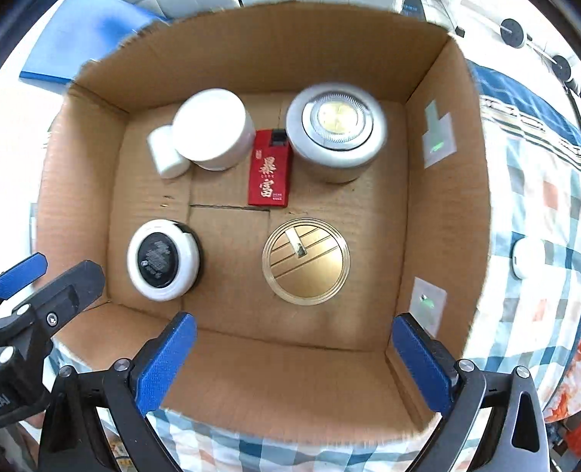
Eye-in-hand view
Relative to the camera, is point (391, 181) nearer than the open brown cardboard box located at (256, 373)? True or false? false
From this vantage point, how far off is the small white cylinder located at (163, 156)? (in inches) ~7.0 in
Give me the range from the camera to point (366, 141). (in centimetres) ~13.6 cm
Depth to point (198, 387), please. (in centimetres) ~12.3 cm
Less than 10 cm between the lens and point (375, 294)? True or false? false
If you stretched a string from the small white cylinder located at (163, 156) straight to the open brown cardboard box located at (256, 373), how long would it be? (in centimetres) ~19.3 cm
